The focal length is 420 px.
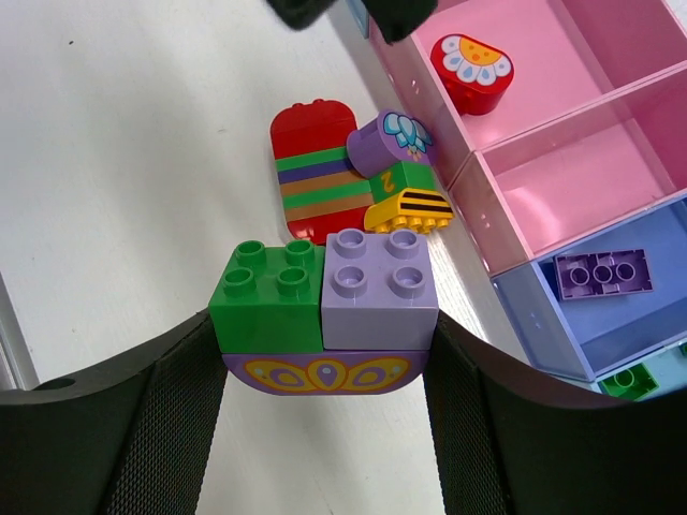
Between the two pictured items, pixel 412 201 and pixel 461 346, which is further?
pixel 412 201

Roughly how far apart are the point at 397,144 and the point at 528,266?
0.11 meters

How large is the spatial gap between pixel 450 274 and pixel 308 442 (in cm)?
16.2

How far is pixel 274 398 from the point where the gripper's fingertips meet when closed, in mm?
182

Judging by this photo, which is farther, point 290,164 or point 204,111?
point 204,111

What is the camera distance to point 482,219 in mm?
290

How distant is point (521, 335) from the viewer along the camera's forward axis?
12.04 inches

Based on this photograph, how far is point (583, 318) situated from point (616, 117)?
153 mm

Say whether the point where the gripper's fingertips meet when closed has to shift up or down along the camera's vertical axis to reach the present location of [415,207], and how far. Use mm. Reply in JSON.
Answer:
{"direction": "up", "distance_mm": 53}

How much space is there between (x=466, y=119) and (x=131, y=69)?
0.28 metres

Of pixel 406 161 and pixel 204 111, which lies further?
pixel 204 111

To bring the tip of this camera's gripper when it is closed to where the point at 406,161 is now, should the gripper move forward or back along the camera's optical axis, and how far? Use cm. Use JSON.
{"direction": "forward", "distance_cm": 13.2}

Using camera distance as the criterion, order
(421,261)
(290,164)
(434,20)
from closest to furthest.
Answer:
(421,261)
(290,164)
(434,20)

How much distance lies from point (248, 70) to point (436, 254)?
0.22m

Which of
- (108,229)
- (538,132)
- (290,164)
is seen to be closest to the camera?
(538,132)

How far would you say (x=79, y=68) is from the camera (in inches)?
13.99

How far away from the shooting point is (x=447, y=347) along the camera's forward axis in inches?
4.21

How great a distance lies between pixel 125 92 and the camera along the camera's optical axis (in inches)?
13.80

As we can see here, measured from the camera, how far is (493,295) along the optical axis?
31.7 centimetres

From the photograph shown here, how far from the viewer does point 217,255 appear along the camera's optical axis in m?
0.33

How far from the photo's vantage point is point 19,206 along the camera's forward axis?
1.100ft

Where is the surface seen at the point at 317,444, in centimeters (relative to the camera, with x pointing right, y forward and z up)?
(-1.9, 30.0, -13.0)

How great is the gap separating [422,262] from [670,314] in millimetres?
257

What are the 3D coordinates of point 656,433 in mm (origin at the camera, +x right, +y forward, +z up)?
(31, 41, -17)

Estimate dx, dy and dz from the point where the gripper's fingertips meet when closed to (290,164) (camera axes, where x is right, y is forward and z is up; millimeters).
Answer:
(-32, 154, 88)

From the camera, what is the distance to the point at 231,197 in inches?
13.10

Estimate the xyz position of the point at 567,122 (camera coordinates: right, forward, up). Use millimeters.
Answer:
(147, 274, 93)
